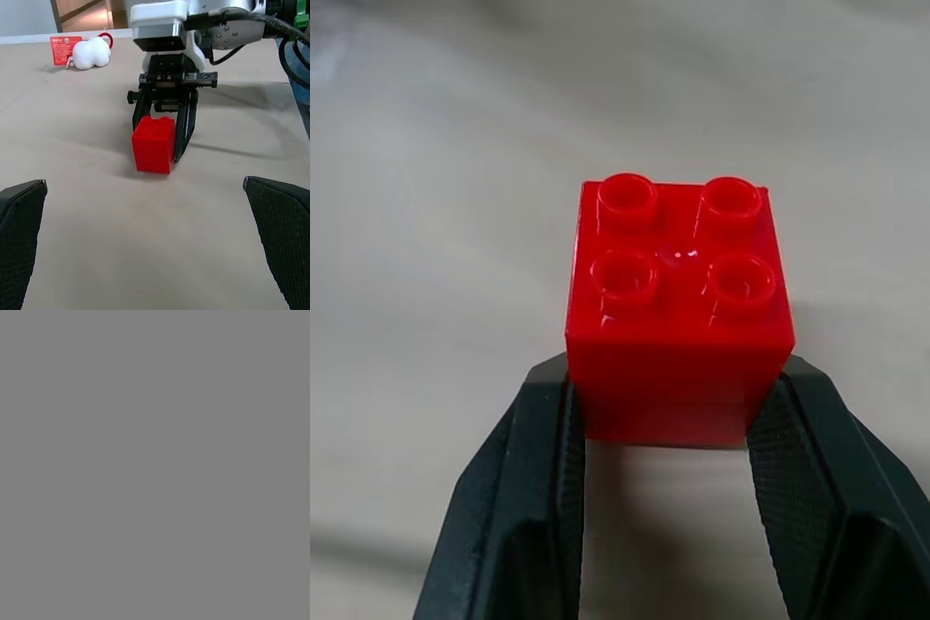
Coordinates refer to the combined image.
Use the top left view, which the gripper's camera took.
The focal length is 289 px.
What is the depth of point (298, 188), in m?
0.081
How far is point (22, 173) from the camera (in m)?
0.296
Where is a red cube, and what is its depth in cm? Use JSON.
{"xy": [154, 144], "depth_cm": 24.2}
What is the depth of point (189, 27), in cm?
23.3
